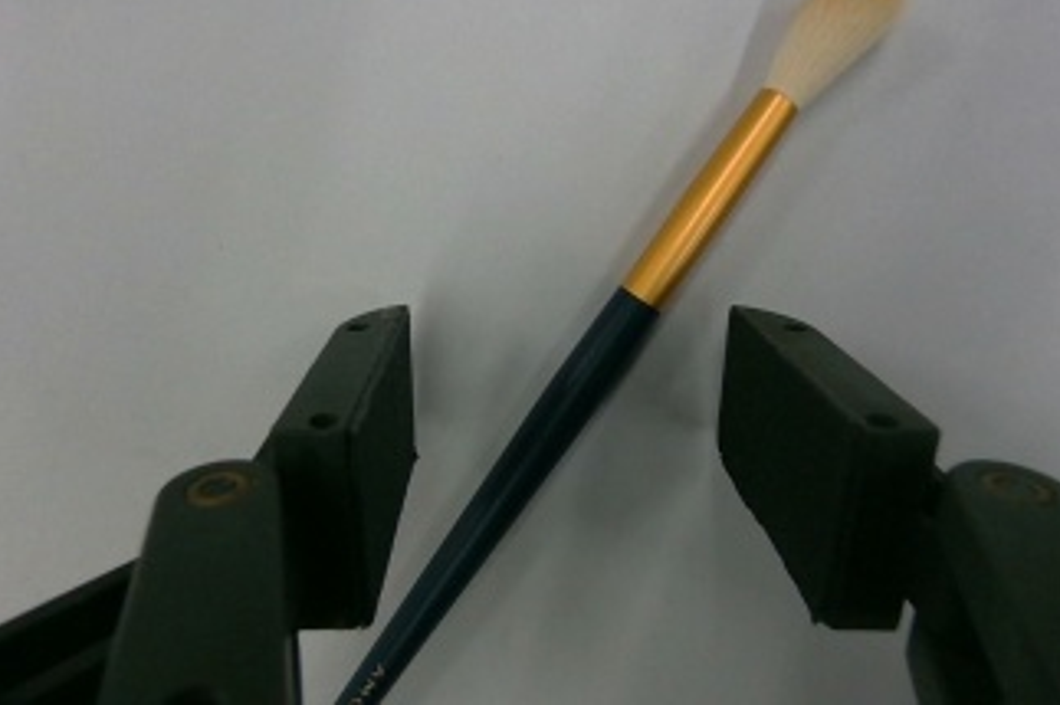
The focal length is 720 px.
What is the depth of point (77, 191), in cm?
11.8
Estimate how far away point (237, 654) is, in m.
0.047
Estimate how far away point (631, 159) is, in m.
0.113
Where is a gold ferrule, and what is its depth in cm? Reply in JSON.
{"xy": [694, 221], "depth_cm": 11.0}
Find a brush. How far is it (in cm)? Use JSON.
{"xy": [848, 14], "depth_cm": 10.8}
